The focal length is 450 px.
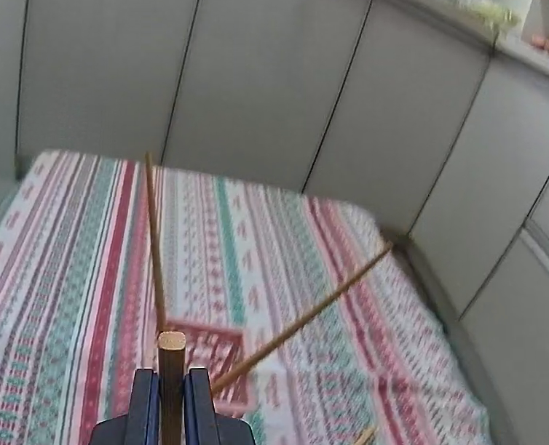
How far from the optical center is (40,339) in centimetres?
36.4

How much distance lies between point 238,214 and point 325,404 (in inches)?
13.53

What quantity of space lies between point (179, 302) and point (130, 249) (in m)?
0.103

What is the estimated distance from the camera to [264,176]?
1.244 meters

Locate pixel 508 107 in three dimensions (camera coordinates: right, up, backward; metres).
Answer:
(0.648, 0.316, -1.071)

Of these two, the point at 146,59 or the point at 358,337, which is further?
the point at 146,59

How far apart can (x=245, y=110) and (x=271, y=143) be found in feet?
0.386

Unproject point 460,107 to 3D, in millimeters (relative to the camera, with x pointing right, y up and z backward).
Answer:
(563, 344, -1221)

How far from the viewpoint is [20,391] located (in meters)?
0.313

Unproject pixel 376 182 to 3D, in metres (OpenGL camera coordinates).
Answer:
(0.308, 0.121, -1.322)

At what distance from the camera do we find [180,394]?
4.30 inches

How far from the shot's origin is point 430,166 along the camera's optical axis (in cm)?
131.9

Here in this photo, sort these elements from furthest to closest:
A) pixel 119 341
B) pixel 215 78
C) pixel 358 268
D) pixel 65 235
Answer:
1. pixel 215 78
2. pixel 358 268
3. pixel 65 235
4. pixel 119 341

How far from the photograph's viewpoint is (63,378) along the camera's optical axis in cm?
34.2

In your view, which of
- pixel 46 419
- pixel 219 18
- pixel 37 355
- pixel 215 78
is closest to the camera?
pixel 46 419

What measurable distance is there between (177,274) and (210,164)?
27.82 inches

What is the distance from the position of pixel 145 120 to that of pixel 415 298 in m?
0.784

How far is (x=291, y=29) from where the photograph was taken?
1030mm

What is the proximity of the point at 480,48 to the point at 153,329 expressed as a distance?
3.865ft

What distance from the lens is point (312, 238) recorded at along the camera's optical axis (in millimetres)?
703

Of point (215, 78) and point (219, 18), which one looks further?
point (215, 78)

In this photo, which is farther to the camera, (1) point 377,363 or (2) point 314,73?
(2) point 314,73

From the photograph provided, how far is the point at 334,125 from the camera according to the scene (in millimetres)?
1194
